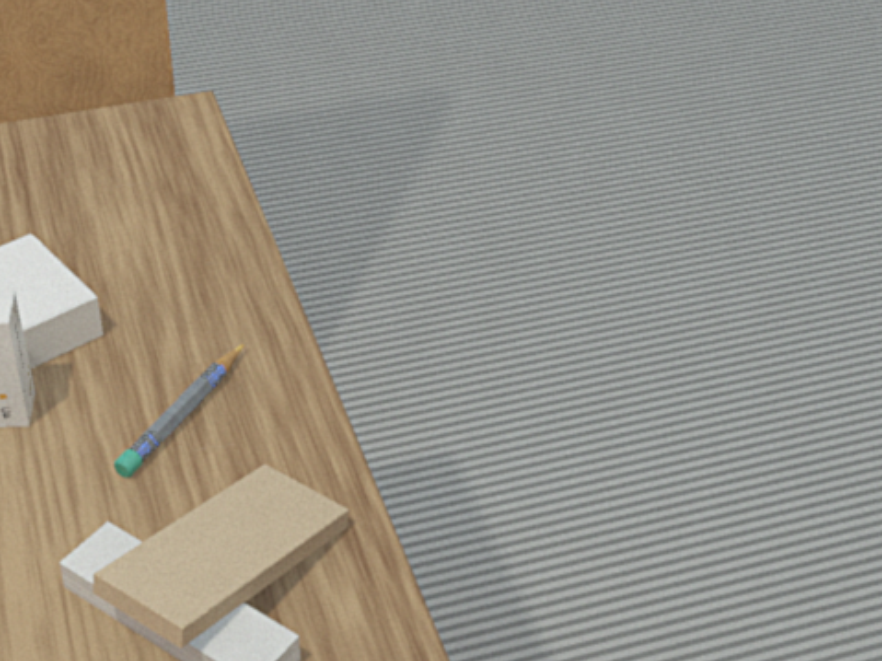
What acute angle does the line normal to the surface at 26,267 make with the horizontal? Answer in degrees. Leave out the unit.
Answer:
90
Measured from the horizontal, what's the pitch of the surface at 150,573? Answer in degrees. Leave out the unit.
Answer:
13
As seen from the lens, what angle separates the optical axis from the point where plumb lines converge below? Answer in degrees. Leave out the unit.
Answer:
50
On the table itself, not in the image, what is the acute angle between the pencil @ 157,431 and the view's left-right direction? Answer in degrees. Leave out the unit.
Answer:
62
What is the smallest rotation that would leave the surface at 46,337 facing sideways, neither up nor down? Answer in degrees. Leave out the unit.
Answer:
0
